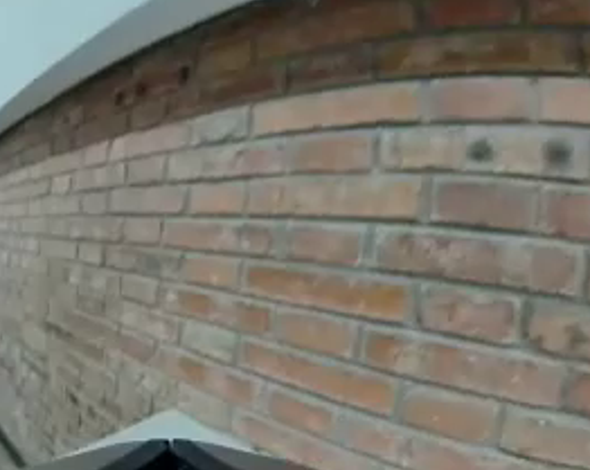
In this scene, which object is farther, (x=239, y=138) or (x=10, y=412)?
(x=10, y=412)

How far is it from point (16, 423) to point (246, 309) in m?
1.226

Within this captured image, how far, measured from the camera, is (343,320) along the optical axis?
42.3 cm

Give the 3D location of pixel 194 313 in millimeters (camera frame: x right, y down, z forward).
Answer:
(-157, 126, 520)

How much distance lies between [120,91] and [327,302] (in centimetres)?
57.3

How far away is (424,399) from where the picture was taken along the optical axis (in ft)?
1.243

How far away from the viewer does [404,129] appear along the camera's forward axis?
401 millimetres

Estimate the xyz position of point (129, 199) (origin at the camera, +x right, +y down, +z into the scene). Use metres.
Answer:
(-0.308, -0.077, 0.596)

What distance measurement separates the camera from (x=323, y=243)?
439 millimetres

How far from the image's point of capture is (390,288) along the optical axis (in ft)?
1.323

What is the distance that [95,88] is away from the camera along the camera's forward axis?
2.141 ft

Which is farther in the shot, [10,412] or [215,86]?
[10,412]

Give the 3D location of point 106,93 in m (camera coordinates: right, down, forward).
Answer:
(-0.377, -0.320, 0.633)

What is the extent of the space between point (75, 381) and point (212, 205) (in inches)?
24.05

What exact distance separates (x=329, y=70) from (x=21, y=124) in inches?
38.61

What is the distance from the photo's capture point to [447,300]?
378 mm

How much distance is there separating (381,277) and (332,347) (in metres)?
0.107

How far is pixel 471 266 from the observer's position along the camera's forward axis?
36.9 cm

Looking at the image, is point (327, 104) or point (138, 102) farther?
point (138, 102)

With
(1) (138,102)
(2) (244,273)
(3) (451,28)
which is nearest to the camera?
(3) (451,28)

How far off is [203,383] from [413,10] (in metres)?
0.599

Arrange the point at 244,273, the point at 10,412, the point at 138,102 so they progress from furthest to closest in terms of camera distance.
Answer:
the point at 10,412 → the point at 138,102 → the point at 244,273

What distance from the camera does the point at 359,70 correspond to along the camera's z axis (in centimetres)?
42.2
